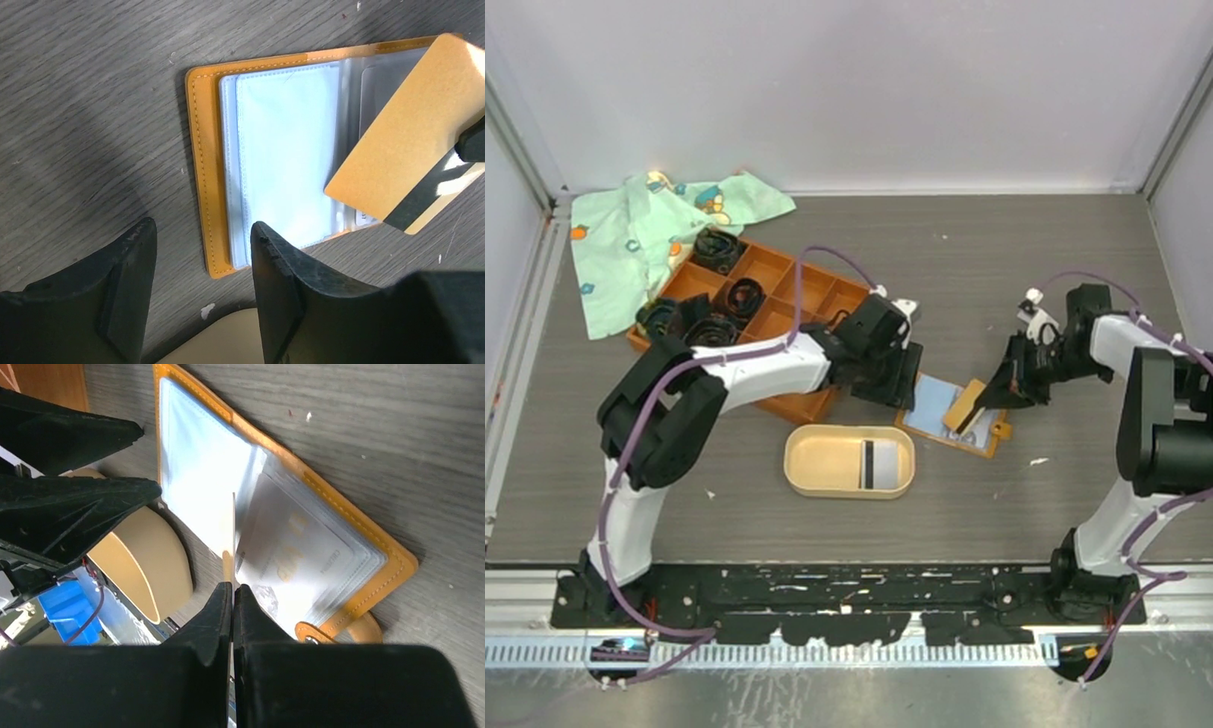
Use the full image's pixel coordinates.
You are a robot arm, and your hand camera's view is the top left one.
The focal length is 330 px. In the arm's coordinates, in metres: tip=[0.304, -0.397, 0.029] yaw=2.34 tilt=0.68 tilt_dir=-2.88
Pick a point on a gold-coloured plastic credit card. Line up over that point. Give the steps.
Gold-coloured plastic credit card: at (409, 124)
Where the gripper would land: (196, 216)
Gap right in the picture ~ 0.087 m
Gap up in the picture ~ 0.044 m
Picture right, in the arm's axes = (cos(yaw), sin(yaw)) = (cos(2.34), sin(2.34)) = (-0.696, 0.718)
Picture up, in the arm's axes = (-sin(yaw), cos(yaw)) = (-0.718, -0.696)
Move = gap right * picture right + gap up * picture up = 0.087 * (-0.696, 0.718) + 0.044 * (-0.718, -0.696) = (-0.092, 0.032) m
New position = tip + move = (0.304, -0.397) + (-0.092, 0.032) = (0.212, -0.365) m
Distance to move = sqrt((-0.092)**2 + 0.032**2) = 0.097 m
Lined up already (within 0.02 m)? 0.097 >= 0.02, so no
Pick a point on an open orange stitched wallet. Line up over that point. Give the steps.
Open orange stitched wallet: at (281, 152)
Where the gripper would land: (196, 216)
Gap right in the picture ~ 0.041 m
Gap up in the picture ~ 0.030 m
Picture right, in the arm's axes = (cos(yaw), sin(yaw)) = (cos(2.34), sin(2.34)) = (-0.696, 0.718)
Picture up, in the arm's axes = (-sin(yaw), cos(yaw)) = (-0.718, -0.696)
Move = gap right * picture right + gap up * picture up = 0.041 * (-0.696, 0.718) + 0.030 * (-0.718, -0.696) = (-0.050, 0.009) m
New position = tip + move = (0.304, -0.397) + (-0.050, 0.009) = (0.254, -0.388) m
Distance to move = sqrt((-0.050)**2 + 0.009**2) = 0.051 m
Lined up already (within 0.02 m)? 0.051 >= 0.02, so no
